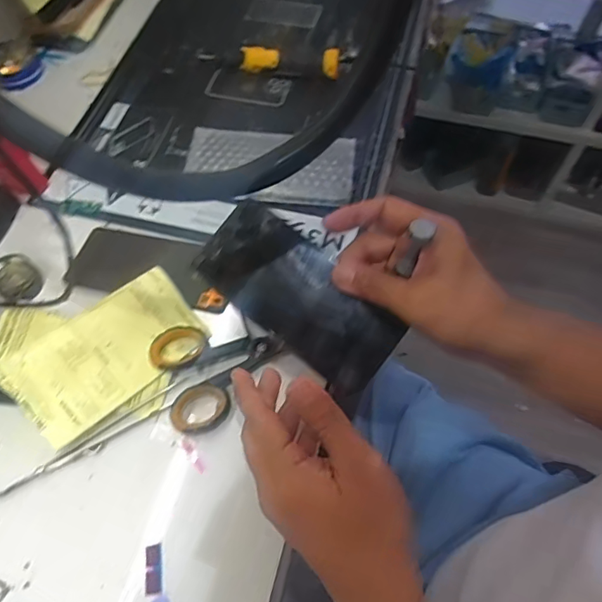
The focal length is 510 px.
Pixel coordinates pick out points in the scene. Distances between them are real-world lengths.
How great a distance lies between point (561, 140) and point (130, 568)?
1.343 meters

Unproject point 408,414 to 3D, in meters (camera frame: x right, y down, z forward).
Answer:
(0.122, 0.130, 0.578)

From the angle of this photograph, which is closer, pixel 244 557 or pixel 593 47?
pixel 244 557

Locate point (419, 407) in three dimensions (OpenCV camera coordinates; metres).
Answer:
(0.134, 0.120, 0.575)

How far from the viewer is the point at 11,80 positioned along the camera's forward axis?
1.949 feet

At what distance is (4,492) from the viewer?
1.229 ft

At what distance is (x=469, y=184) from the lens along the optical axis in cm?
147.0

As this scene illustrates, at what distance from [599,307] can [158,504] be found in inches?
59.12

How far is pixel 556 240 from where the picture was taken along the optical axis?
1472mm

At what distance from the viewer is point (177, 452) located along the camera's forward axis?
39.0cm

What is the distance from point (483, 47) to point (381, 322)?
1.279 metres

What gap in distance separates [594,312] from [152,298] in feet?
4.759

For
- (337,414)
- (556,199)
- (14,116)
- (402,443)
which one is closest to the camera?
(14,116)

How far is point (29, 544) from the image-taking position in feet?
1.185

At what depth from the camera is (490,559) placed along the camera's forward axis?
369 millimetres

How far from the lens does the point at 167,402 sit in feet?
1.338

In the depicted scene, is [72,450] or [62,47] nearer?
[72,450]

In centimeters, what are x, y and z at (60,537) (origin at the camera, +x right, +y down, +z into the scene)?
(-17.2, 16.9, 36.3)

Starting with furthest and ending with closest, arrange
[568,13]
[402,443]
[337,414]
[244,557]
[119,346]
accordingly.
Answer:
[568,13]
[402,443]
[119,346]
[244,557]
[337,414]

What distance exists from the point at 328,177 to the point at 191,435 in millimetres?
273

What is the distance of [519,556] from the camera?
1.176 ft

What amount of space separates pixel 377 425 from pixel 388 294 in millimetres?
303

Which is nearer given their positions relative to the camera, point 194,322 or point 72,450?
point 72,450
